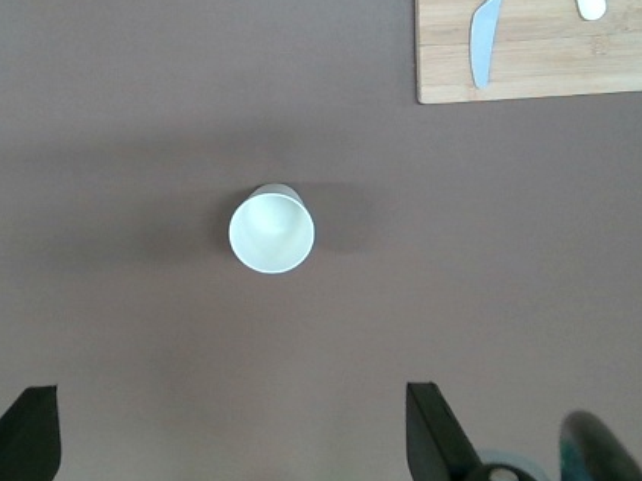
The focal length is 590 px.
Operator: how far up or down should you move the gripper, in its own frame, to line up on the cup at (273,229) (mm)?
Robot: down: 35
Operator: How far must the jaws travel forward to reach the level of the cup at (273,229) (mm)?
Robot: 403
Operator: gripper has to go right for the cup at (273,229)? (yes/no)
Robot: yes
